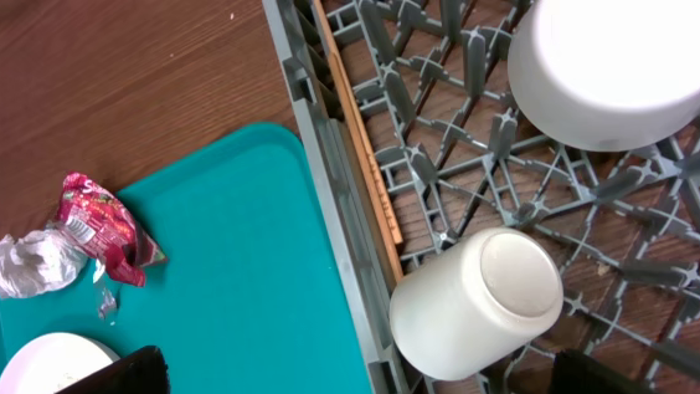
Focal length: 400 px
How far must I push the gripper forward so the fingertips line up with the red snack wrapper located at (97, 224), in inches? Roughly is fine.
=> 11in
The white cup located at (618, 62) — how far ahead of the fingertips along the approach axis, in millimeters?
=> 148mm
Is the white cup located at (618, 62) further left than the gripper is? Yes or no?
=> no
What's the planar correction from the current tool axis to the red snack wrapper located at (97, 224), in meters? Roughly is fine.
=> 0.25m to the left and 0.09m down
